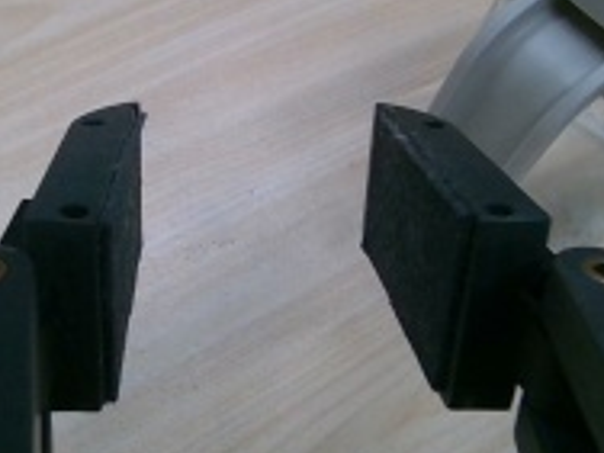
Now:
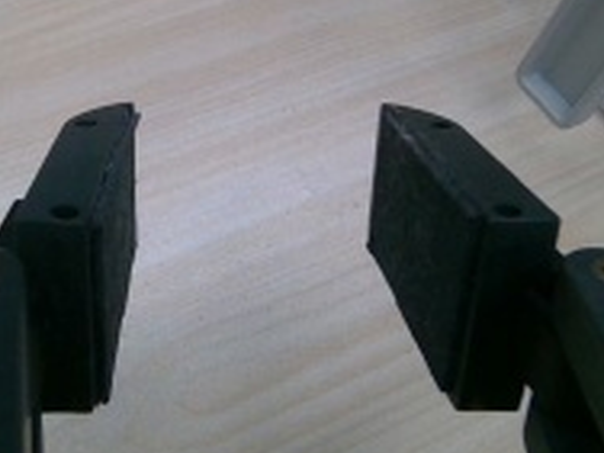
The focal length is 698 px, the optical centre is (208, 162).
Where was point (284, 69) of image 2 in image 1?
hidden
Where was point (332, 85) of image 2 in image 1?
[173, 230]
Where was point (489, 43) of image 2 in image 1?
[346, 162]
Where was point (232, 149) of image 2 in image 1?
hidden
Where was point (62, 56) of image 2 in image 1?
out of view
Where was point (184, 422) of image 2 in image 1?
out of view
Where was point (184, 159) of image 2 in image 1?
out of view
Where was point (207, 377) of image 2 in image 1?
out of view
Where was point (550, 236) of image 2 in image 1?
on the gripper
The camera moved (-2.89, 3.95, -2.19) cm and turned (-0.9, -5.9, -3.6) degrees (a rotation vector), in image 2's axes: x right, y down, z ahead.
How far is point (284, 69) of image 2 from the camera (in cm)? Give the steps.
Same point in image 1: hidden, so can't triangulate
Estimated depth ~ 21.7 cm
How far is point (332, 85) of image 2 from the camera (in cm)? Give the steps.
Same point in image 1: (173, 230)
Lens distortion: small
Corrected for the turn = (173, 230) rotated by (0.9, 5.9, 3.6) degrees = (241, 219)
Shift in y = 219 - 85 = 134 px
Pixels from centre = 219 - 162 = 57 px
Depth = (focal length * move down - pixels from centre * move ahead) / shift = (698 * 3.95 - 57 * (-2.19)) / 134 = (2757.1 - (-124.83)) / 134 = 2881.93 / 134 = 21.5 cm
